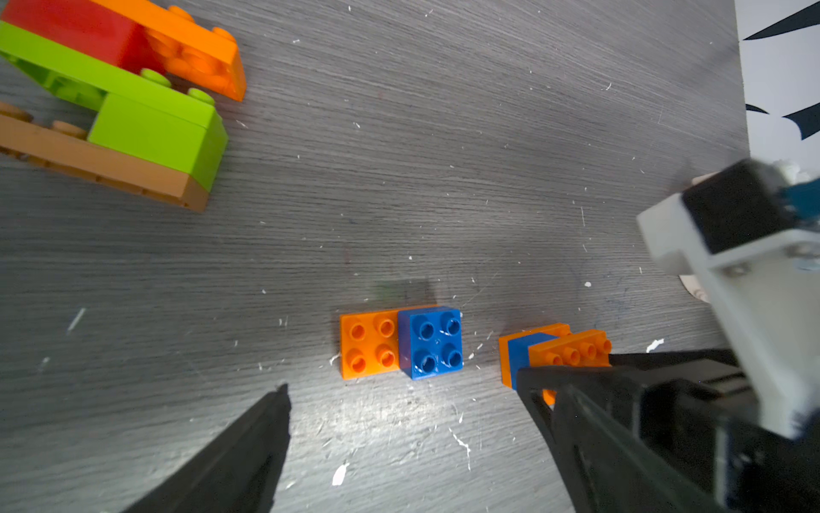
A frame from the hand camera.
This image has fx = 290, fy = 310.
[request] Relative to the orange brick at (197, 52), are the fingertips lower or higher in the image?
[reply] lower
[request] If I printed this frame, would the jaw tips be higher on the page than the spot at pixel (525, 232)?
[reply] no
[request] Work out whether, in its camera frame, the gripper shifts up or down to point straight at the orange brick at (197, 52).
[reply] up
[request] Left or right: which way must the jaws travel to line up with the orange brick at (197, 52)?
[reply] left
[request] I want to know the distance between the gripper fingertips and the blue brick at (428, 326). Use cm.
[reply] 5.8 centimeters
